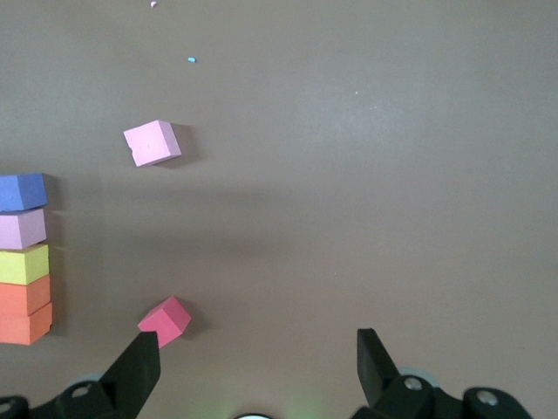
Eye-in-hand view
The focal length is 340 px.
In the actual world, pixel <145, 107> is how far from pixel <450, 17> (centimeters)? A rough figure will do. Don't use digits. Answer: fifty-four centimetres
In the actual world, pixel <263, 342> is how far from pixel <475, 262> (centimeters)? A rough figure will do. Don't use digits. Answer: forty-three centimetres
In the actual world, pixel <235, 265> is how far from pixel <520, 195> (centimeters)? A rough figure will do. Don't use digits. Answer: fifty-three centimetres
